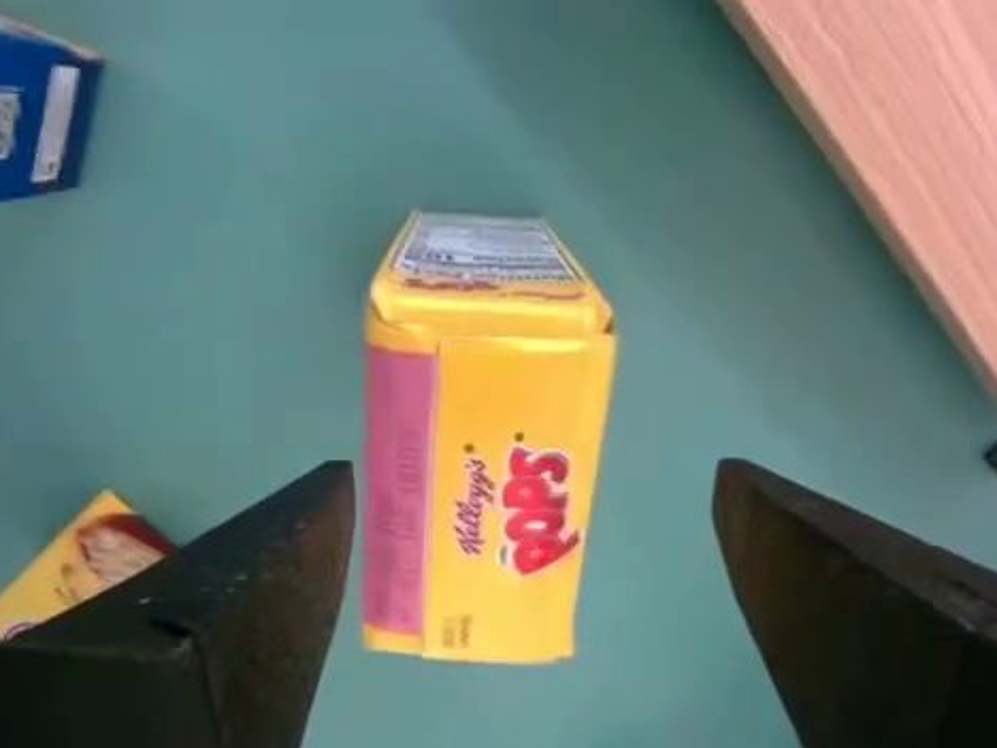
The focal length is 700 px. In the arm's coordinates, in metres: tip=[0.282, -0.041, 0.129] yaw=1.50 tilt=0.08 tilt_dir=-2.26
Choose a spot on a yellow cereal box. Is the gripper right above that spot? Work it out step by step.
Yellow cereal box: pixel (493, 344)
Spot straight below the gripper: (551, 473)
Error right in the image ≈ -0.010 m
Error up in the image ≈ 0.022 m
Image right, in the arm's axes = (cos(yaw), sin(yaw)) = (cos(1.50), sin(1.50)) = (0.071, 0.997)
Image up, in the arm's axes = (-sin(yaw), cos(yaw)) = (-0.997, 0.071)
Move = error right × image right + error up × image up = -0.010 × (0.071, 0.997) + 0.022 × (-0.997, 0.071) = (-0.023, -0.008) m
New position = tip + move = (0.282, -0.041) + (-0.023, -0.008) = (0.259, -0.049) m
Length of the move = √((-0.023)² + (-0.008)²) = 0.024 m
Lined up (within 0.02 m)? 0.024 ≥ 0.02, so no
